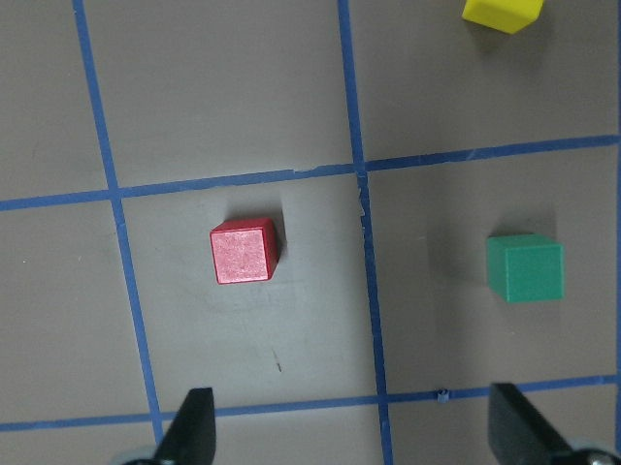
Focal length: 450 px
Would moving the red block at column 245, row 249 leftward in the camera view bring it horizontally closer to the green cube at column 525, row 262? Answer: No.
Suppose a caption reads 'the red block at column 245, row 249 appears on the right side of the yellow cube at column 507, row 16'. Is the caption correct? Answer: No.
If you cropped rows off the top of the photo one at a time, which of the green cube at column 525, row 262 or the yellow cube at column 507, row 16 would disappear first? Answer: The yellow cube.
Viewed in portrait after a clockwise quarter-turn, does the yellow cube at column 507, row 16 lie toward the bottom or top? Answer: Bottom.
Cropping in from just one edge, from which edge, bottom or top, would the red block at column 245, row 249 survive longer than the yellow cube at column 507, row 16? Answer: Top.
